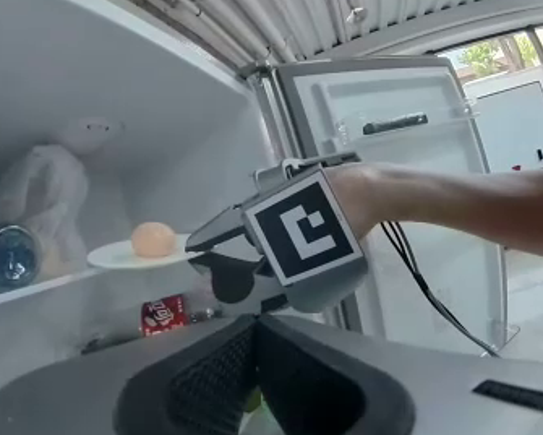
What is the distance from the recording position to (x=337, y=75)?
0.413 metres

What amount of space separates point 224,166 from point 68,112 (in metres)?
0.280

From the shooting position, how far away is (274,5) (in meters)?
1.743

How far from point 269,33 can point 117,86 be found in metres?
2.025

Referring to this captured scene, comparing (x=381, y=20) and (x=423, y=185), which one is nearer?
(x=423, y=185)

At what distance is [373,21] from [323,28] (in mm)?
675

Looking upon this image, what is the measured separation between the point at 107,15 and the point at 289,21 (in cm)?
259.7

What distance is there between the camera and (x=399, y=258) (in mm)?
428

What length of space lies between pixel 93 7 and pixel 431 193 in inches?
12.47

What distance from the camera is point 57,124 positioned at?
0.248m

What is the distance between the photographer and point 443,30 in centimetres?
226.1

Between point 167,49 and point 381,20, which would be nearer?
point 167,49

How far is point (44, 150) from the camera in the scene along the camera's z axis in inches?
9.98

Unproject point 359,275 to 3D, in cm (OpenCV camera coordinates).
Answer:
(4.7, 3.2, 12.9)

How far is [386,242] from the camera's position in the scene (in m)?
0.420

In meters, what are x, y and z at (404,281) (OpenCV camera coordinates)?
(0.252, 0.124, 0.434)

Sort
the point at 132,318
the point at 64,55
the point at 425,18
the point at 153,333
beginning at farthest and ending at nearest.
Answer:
the point at 425,18
the point at 132,318
the point at 153,333
the point at 64,55

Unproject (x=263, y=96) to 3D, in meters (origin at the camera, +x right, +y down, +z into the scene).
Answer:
(-0.014, -0.223, 0.420)

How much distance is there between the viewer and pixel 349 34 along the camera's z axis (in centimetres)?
245.8

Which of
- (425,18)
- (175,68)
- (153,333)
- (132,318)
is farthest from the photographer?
(425,18)

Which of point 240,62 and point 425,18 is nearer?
point 240,62

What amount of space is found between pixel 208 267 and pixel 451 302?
53.7 centimetres

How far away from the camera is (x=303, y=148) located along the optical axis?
15.77 inches
